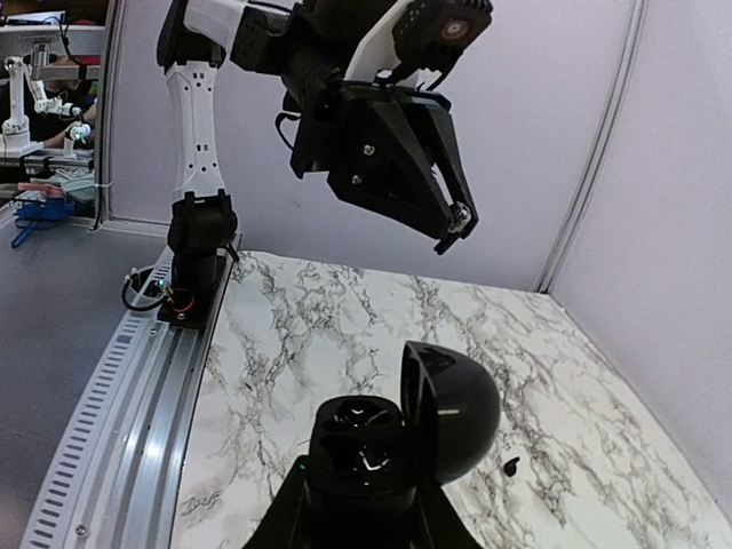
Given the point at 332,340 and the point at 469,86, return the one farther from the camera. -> the point at 469,86
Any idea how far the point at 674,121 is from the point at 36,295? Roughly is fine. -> 115 cm
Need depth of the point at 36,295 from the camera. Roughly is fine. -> 44 cm
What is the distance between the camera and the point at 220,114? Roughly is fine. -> 65 cm
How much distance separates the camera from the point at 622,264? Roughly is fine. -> 69 cm
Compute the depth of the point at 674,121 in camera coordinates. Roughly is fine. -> 57 cm
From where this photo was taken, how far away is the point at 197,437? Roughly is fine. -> 34 cm
